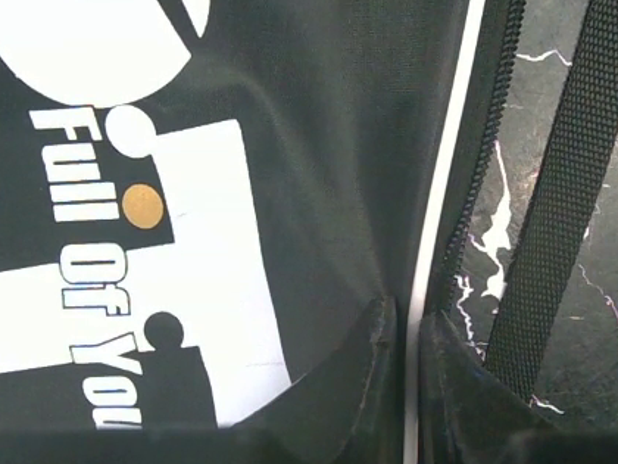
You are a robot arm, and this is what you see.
(1) How far off is point (312,276) from whoever took this picture?
A) 39.8 centimetres
B) 19.5 centimetres
C) 4.7 centimetres
D) 9.5 centimetres
Solution: B) 19.5 centimetres
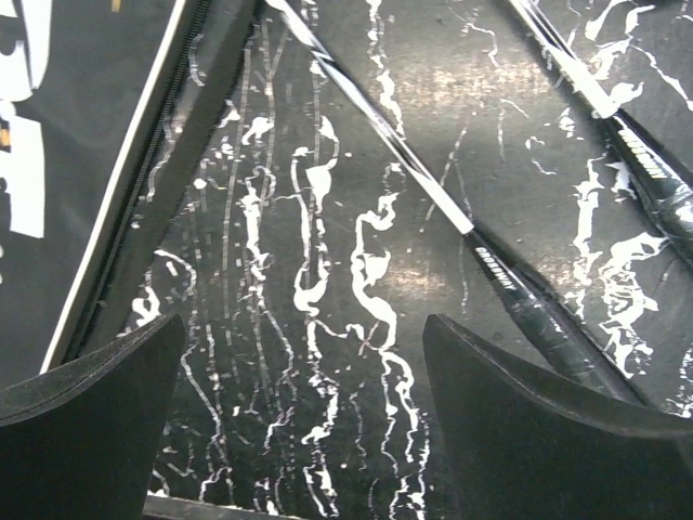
(2) How far off is point (140,170) from whoever took this picture?
A) 30.0 centimetres
B) 20.8 centimetres
Solution: A) 30.0 centimetres
